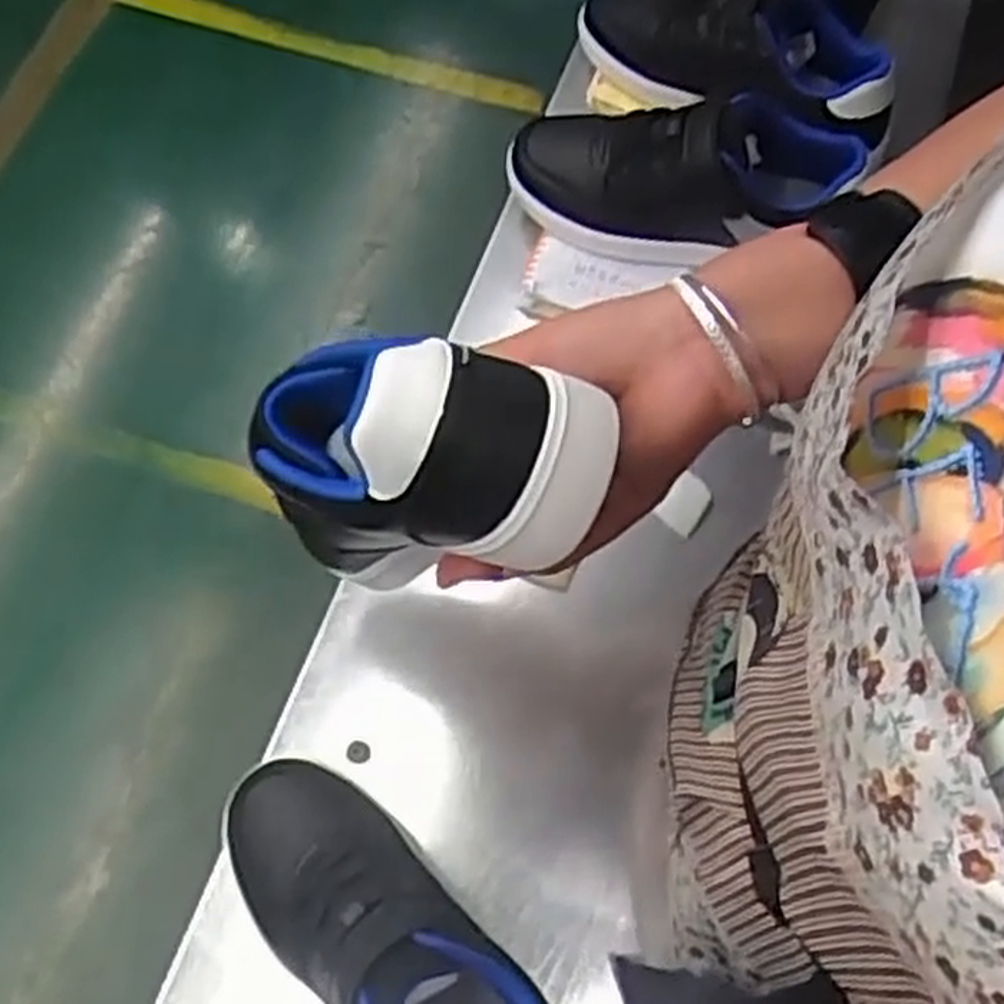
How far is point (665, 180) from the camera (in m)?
0.660
